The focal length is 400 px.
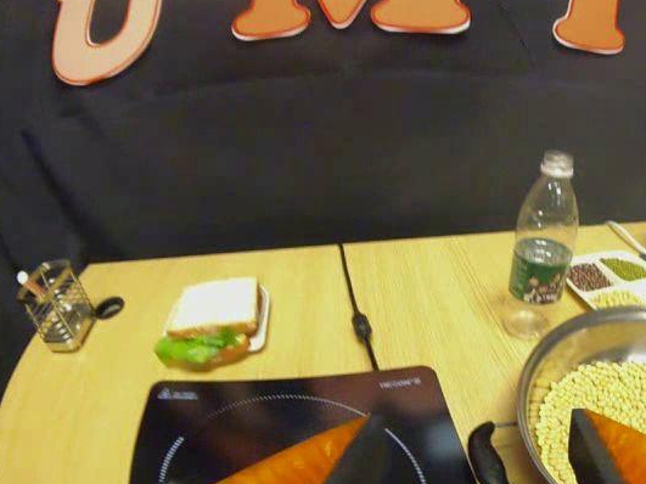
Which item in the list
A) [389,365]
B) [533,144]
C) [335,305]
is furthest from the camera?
[533,144]

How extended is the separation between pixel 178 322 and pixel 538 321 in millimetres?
353

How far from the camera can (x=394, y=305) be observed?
1.344 ft

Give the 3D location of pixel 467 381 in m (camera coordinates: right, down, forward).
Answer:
(0.113, 0.134, 0.289)

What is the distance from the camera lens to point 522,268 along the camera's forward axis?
0.316 meters

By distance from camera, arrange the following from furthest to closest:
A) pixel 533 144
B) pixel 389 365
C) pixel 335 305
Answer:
pixel 533 144 > pixel 335 305 > pixel 389 365

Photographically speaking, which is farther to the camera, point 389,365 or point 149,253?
point 149,253

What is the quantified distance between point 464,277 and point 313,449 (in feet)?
1.238

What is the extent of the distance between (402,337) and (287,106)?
376mm

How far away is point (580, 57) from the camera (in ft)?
1.478

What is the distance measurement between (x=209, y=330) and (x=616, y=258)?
0.509m

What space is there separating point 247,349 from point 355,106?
0.378 m

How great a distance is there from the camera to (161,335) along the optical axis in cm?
40.3

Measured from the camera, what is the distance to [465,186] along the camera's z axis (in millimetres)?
574

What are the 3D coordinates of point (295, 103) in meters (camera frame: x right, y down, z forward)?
(-0.052, -0.213, 0.515)

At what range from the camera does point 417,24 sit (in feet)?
1.469

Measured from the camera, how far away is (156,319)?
1.416 feet

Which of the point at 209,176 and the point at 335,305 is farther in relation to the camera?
the point at 209,176

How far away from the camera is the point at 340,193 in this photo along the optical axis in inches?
22.88

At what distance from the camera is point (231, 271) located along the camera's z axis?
0.523m

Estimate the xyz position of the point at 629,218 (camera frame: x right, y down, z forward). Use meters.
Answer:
(0.599, -0.060, 0.594)

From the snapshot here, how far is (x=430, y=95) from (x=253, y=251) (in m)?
0.379
